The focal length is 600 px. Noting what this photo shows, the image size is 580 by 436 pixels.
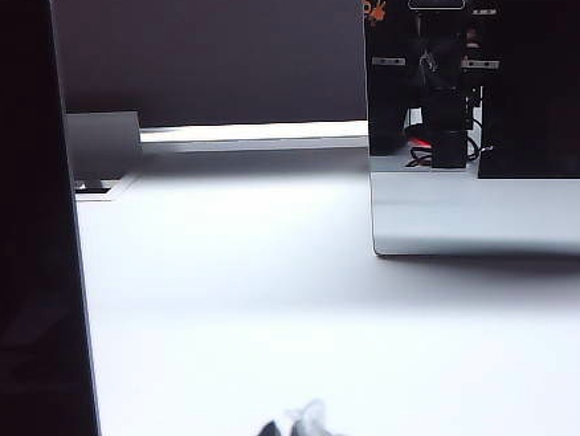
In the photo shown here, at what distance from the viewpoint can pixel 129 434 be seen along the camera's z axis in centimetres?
33.3

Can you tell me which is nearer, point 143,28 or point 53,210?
point 53,210

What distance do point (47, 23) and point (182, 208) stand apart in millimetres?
354

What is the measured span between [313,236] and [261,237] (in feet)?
0.142

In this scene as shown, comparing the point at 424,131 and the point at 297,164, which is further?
the point at 297,164

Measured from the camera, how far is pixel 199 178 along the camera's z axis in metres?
0.634

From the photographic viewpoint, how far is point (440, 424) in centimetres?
31.0

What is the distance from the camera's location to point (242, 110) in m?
0.699

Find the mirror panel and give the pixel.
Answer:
[518,86]

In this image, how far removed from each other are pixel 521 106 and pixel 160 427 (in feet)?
0.974

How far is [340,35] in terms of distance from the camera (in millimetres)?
637

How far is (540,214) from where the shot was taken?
418mm

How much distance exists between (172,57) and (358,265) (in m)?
0.365

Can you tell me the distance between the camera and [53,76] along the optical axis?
231mm

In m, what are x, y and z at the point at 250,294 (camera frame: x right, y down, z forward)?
(-0.027, 0.054, 0.434)

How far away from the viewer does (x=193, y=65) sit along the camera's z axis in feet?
2.239

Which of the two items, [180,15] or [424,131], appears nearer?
[424,131]

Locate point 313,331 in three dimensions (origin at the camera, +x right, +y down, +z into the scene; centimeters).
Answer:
(1.5, 7.3, 38.9)
